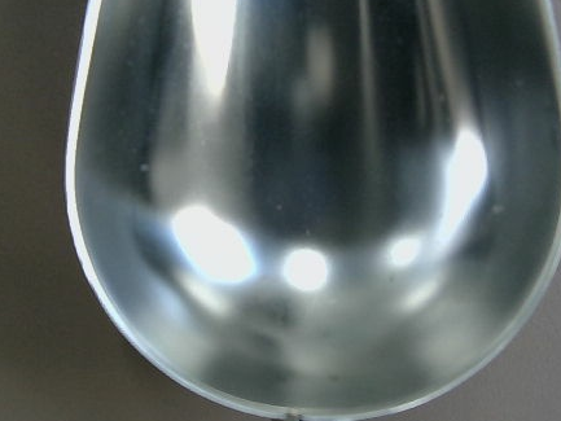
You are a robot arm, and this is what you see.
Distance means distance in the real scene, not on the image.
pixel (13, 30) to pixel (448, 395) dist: 6.0 inches
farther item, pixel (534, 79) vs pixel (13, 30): pixel (13, 30)
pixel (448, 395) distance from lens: 6.6 inches
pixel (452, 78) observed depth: 5.5 inches
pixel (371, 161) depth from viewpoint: 5.6 inches
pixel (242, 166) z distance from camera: 5.5 inches
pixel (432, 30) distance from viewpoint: 5.6 inches
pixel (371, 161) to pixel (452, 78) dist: 1.0 inches
